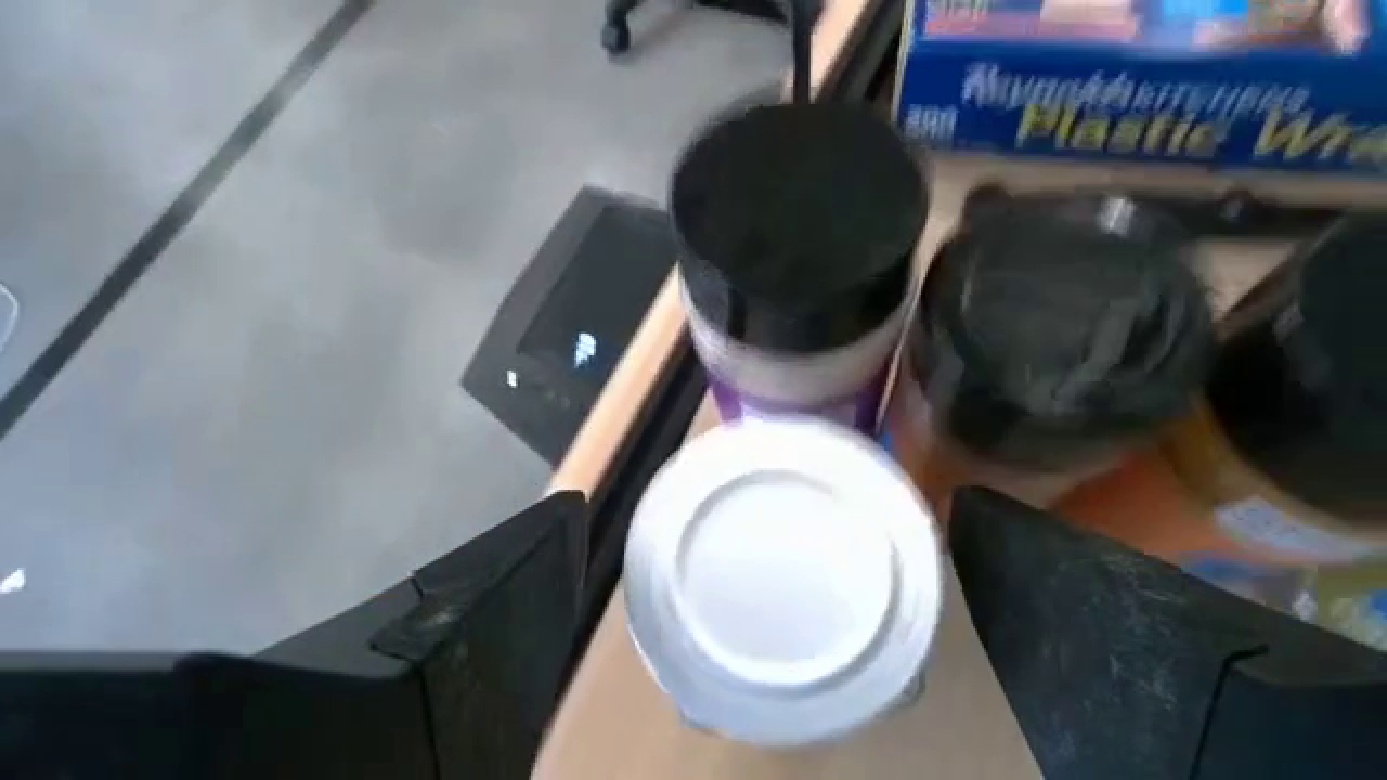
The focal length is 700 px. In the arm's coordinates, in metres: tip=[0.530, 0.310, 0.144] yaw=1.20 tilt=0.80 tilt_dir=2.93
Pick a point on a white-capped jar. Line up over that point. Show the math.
White-capped jar: pixel (785, 568)
Spot straight below the gripper: (763, 518)
Error right in the image ≈ 0.004 m
Error up in the image ≈ -0.012 m
Image right, in the arm's axes = (cos(yaw), sin(yaw)) = (cos(1.20), sin(1.20)) = (0.362, 0.932)
Image up, in the arm's axes = (-sin(yaw), cos(yaw)) = (-0.932, 0.362)
Move = error right × image right + error up × image up = 0.004 × (0.362, 0.932) + (-0.012) × (-0.932, 0.362) = (0.013, -0.001) m
Target = tip + move = (0.530, 0.310) + (0.013, -0.001) = (0.543, 0.309) m
Distance to move = √(0.013² + (-0.001)²) = 0.013 m
Already lined up (within 0.02 m)? 0.013 < 0.02, so yes
